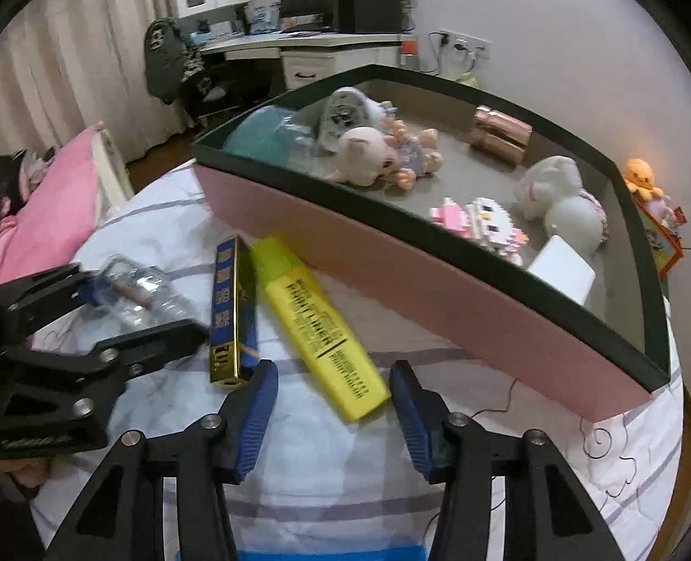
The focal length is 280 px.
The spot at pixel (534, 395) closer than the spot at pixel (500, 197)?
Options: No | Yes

Yes

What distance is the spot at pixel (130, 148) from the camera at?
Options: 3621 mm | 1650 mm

1650 mm

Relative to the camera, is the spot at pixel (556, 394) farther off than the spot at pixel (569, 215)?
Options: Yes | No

No

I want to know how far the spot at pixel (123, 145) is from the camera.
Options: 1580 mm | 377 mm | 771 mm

1580 mm

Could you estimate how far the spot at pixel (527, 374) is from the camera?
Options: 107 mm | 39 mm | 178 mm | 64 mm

107 mm

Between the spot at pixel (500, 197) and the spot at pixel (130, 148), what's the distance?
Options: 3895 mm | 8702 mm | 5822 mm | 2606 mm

2606 mm

